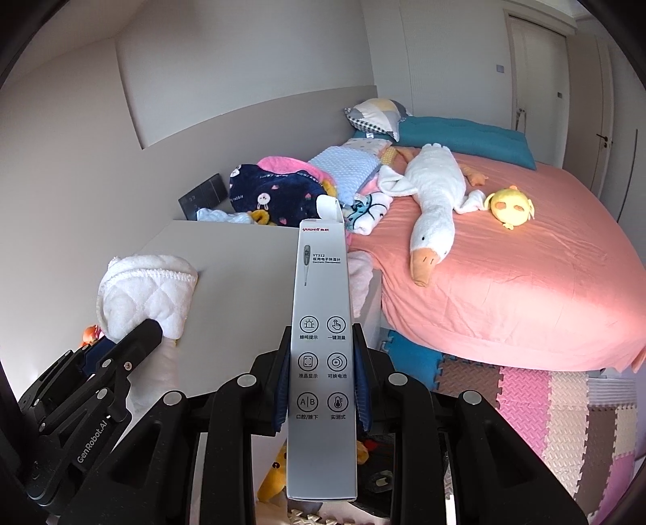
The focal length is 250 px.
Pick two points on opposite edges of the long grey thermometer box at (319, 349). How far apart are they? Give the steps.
True size ≈ 2.6 cm
Endpoints: (291, 350), (352, 349)
Size in pixels = √((352 − 291)² + (350 − 349)²) = 61 px
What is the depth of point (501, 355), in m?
0.75
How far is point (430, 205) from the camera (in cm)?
78.8
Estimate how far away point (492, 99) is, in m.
1.69
